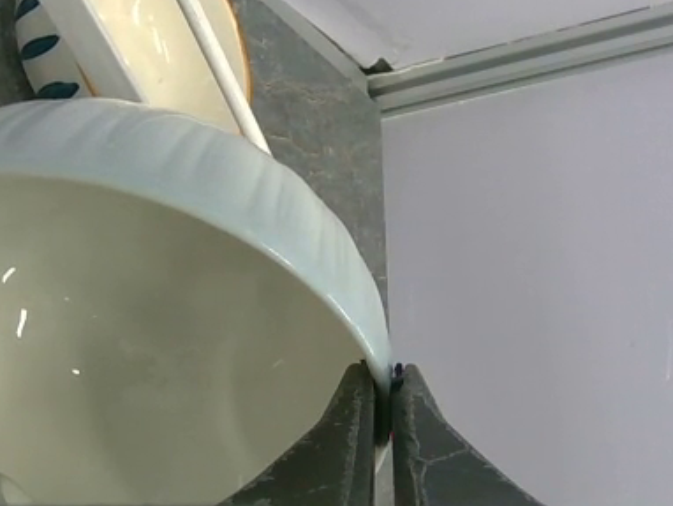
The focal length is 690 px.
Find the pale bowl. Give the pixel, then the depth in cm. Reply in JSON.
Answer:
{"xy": [96, 305], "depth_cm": 18.3}

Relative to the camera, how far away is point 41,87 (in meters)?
0.280

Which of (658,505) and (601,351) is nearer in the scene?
(658,505)

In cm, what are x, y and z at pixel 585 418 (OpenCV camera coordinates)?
(20.1, 13.4, 53.3)

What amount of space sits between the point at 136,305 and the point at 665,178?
0.489 metres

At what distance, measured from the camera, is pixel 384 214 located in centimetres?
65.6

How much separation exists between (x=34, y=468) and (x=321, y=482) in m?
0.124

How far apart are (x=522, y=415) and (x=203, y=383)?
42.7 cm

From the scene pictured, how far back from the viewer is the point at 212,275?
0.586 ft

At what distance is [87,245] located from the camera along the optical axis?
0.175 meters

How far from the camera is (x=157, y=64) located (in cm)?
34.2

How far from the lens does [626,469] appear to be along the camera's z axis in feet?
1.674

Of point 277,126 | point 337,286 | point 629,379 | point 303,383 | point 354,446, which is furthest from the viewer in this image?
point 629,379

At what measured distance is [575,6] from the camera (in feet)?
1.814

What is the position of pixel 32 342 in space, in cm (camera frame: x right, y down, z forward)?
(-7.7, 2.3, 17.9)

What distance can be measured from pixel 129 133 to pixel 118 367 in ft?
0.294

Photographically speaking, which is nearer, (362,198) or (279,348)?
(279,348)

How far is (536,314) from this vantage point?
0.571 meters
